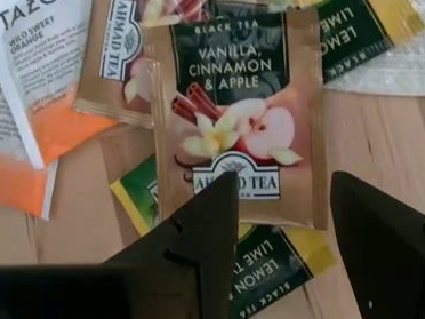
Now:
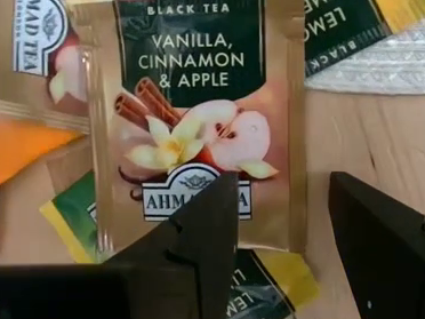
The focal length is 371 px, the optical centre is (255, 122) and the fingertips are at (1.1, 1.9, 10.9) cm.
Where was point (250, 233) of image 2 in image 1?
[278, 211]
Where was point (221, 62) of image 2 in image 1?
[252, 67]
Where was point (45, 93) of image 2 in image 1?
[120, 94]
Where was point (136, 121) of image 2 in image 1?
[187, 118]
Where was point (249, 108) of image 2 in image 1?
[276, 105]
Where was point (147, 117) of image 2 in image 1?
[196, 114]
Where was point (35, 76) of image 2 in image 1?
[115, 81]
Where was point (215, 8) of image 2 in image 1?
[247, 24]
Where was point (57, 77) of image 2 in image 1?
[131, 82]
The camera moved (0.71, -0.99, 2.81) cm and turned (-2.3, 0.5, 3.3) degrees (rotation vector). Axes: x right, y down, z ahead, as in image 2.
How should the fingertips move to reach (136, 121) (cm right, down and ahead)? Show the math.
Match in image 1: (187, 118)
Lens distortion: small
With the camera's turn undone = (187, 118) rotated by (2.3, -0.5, -3.3) degrees = (183, 107)
Disparity in x = 183 - 136 = 47 px
Pixels from centre = 183 - 255 = -72 px
Depth = (focal length * move right - pixels from centre * move ahead) / disparity = (371 * 0.71 - (-72) * 2.81) / 47 = (263.41 - (-202.32)) / 47 = 465.73 / 47 = 9.9 cm
Right of the camera = (x - centre x) * depth / focal length = (136 - 255) * 9.9 / 371 = -3.2 cm
Down from the camera = (y - centre y) * depth / focal length = (121 - 122) * 9.9 / 371 = 0.0 cm
Offset = (right, down, depth) - fingertips = (-3.2, 0.0, 9.9) - (1.1, 1.9, 10.9) = (-4.3, -1.9, -1.0) cm
Would the fingertips close on that exact spot? no
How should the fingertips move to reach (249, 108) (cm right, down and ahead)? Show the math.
Match in image 1: (276, 105)
Lens distortion: small
With the camera's turn undone = (276, 105) rotated by (2.3, -0.5, -3.3) degrees = (271, 89)
Disparity in x = 271 - 249 = 22 px
Pixels from centre = 271 - 255 = 16 px
Depth = (focal length * move right - pixels from centre * move ahead) / disparity = (371 * 0.71 - 16 * 2.81) / 22 = (263.41 - 44.96) / 22 = 218.45 / 22 = 9.9 cm
Right of the camera = (x - centre x) * depth / focal length = (249 - 255) * 9.9 / 371 = -0.2 cm
Down from the camera = (y - centre y) * depth / focal length = (108 - 122) * 9.9 / 371 = -0.4 cm
Offset = (right, down, depth) - fingertips = (-0.2, -0.4, 9.9) - (1.1, 1.9, 10.9) = (-1.3, -2.3, -1.0) cm
Would the fingertips close on that exact spot? no
